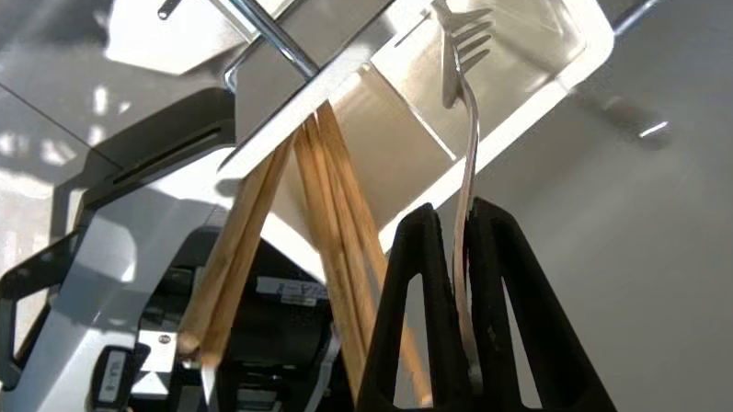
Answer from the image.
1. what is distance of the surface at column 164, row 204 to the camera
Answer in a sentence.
The depth at the surface at column 164, row 204 is 61.2 centimeters.
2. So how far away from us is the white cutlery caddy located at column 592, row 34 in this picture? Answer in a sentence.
The z-distance from the camera to the white cutlery caddy located at column 592, row 34 is 24.9 centimeters.
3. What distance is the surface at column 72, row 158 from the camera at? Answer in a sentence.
The surface at column 72, row 158 is at a depth of 83.6 centimeters.
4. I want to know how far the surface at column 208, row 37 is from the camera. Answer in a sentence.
The surface at column 208, row 37 lies at roughly 80.2 centimeters from the camera.
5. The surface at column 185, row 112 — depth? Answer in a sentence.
From where the picture was taken, the surface at column 185, row 112 is about 83.6 centimeters away.
